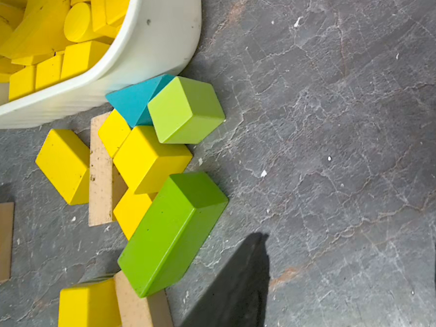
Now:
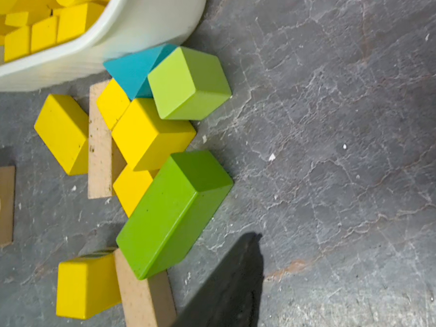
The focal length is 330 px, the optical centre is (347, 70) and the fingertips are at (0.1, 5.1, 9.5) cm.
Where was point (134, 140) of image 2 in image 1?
[135, 165]
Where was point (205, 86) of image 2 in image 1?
[201, 111]
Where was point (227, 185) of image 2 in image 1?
[222, 203]
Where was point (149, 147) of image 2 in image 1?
[149, 170]
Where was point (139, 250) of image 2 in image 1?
[140, 269]
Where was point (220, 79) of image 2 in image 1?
[215, 104]
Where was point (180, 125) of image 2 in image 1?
[177, 149]
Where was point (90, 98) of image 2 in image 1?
[91, 130]
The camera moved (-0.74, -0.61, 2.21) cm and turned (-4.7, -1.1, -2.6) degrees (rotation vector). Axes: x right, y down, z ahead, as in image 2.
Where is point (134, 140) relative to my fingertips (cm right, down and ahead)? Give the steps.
Match in image 1: (135, 165)
Lens distortion: small, but non-square pixels can throw off triangulation
Estimated depth ≈ 19.8 cm
Right of the camera ≈ -12.8 cm
Down from the camera ≈ 3.9 cm
Offset = (right, down, depth) - fingertips = (-12.8, 3.9, 19.8) - (0.1, 5.1, 9.5) = (-12.9, -1.2, 10.3) cm
Would the fingertips close on that exact spot? no
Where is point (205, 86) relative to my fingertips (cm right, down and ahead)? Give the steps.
Match in image 1: (201, 111)
Lens distortion: small
Without the rotation = (201, 111) rotated by (4.7, 1.1, 2.6) degrees = (208, 77)
Parallax in y = 77 - 86 = -9 px, too small to triangulate
Estimated depth ≈ 19.3 cm
Right of the camera = (x - centre x) * depth / focal length = (205 - 347) * 19.3 / 330 = -8.3 cm
Down from the camera = (y - centre y) * depth / focal length = (86 - 70) * 19.3 / 330 = 0.9 cm
Offset = (right, down, depth) - fingertips = (-8.3, 0.9, 19.3) - (0.1, 5.1, 9.5) = (-8.4, -4.2, 9.8) cm
Would the fingertips close on that exact spot? no
